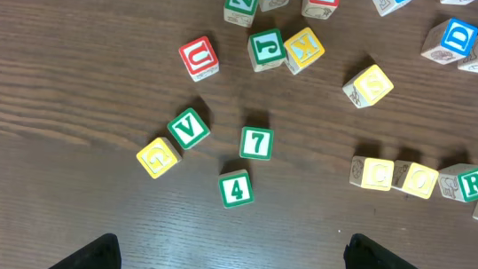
[request] How far would the fingers have to move in a straight line to touch the blue-edged cube near (450, 40)?
(A) 123 mm
(B) 317 mm
(C) 198 mm
(D) 509 mm
[reply] (B)
[request] tool tip to the green cube near (188, 129), distance please
(A) 102 mm
(B) 54 mm
(C) 373 mm
(D) 195 mm
[reply] (D)
[request] Compute the distance from the fingertips to the yellow cube near (159, 156).
(A) 386 mm
(B) 198 mm
[reply] (B)
